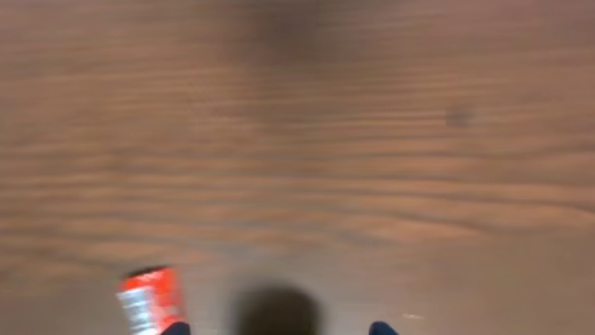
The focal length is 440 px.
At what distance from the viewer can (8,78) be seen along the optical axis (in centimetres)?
30.3

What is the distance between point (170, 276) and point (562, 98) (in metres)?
0.31

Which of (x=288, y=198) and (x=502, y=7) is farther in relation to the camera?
(x=502, y=7)

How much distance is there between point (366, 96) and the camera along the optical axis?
0.32 metres

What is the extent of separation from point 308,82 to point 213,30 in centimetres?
7.8

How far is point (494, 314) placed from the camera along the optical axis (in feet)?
1.01

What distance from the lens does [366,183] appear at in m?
0.31

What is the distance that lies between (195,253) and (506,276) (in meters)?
0.22

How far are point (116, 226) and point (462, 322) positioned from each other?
251mm

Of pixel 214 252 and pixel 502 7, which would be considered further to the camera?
pixel 502 7

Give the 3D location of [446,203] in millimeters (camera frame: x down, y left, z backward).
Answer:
(26, -105, -313)

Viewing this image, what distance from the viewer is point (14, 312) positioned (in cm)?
28.6

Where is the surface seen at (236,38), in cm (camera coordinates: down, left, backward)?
(-9.2, 4.4, -31.6)

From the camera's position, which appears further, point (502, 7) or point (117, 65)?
point (502, 7)

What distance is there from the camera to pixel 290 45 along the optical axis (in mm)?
318

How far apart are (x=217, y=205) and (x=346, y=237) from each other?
93mm

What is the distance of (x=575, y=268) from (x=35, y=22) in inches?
16.67

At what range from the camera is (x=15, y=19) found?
308 millimetres

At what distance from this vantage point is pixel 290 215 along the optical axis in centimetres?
30.5

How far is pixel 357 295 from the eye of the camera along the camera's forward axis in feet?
0.99

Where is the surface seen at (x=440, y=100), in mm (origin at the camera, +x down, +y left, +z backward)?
(-48, -102, -321)
